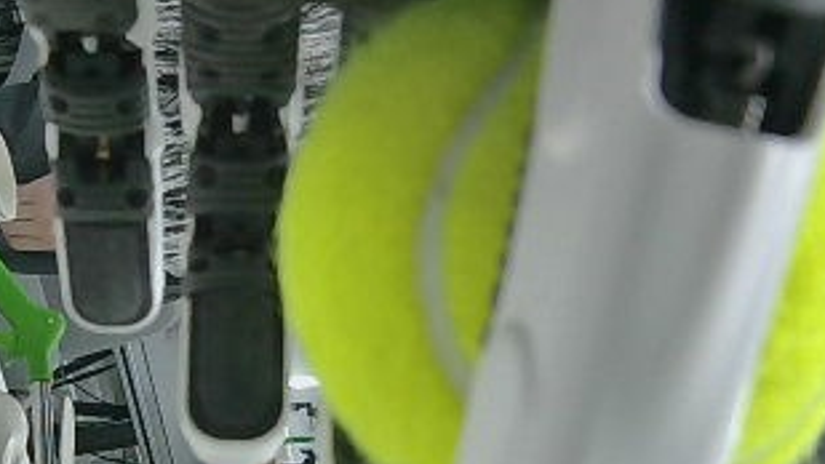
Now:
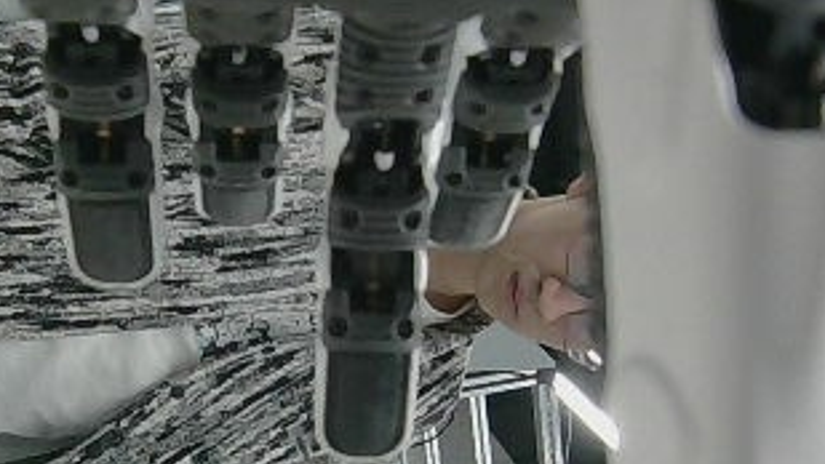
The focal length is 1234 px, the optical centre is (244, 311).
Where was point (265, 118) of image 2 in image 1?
moved
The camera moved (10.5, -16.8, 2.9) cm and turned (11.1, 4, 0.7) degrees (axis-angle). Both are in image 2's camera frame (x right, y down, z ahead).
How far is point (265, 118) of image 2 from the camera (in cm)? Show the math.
Match in image 1: it moved, so can't triangulate
Depth ≈ 19.9 cm
